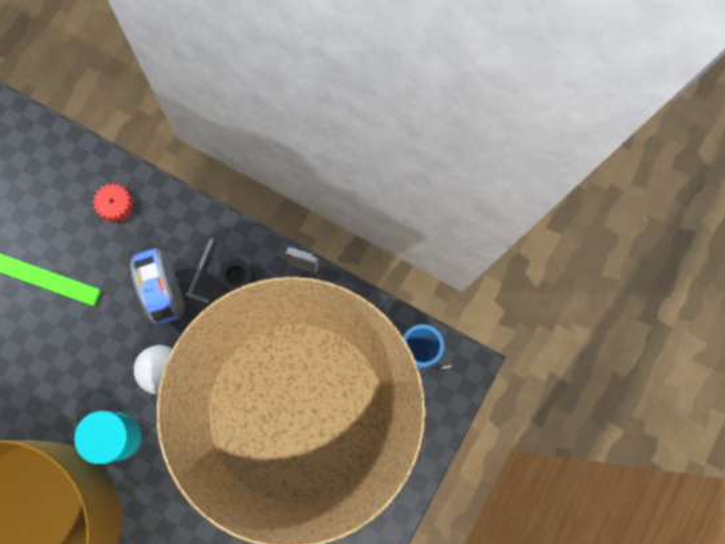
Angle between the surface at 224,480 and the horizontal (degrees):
78
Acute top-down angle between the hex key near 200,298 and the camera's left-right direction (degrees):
70
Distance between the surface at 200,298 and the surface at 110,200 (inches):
6.7
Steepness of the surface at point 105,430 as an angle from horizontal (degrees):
0
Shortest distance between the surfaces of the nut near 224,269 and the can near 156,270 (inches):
1.9
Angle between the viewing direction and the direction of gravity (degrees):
14
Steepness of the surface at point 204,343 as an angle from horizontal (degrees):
84
